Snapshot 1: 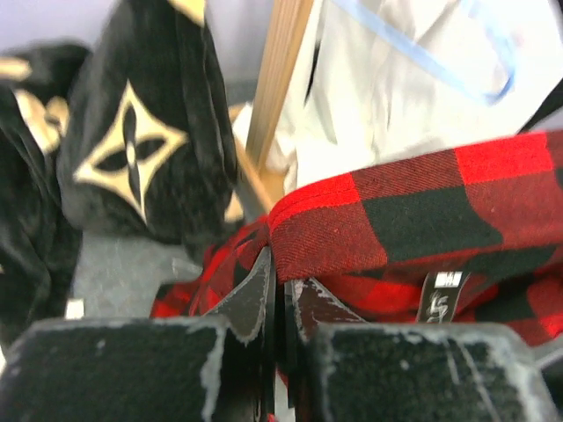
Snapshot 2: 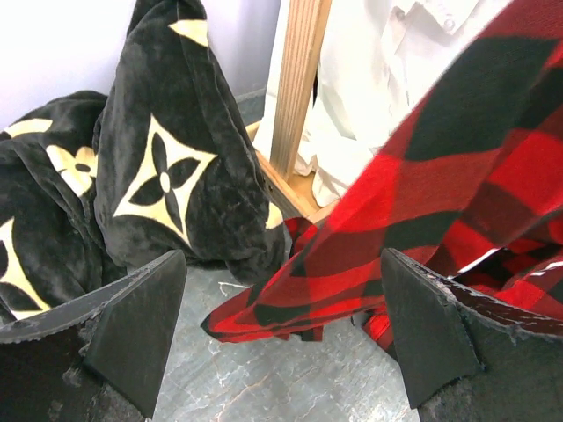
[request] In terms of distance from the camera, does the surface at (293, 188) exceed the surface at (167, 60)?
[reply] yep
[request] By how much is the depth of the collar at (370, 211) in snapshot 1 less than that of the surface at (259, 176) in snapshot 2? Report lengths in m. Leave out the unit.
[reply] 0.400
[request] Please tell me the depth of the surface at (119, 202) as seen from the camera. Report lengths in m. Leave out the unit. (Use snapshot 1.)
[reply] 0.452
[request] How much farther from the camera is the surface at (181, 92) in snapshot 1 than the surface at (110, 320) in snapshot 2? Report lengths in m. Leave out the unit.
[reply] 0.387
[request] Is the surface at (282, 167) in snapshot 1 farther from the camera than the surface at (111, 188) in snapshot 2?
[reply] yep
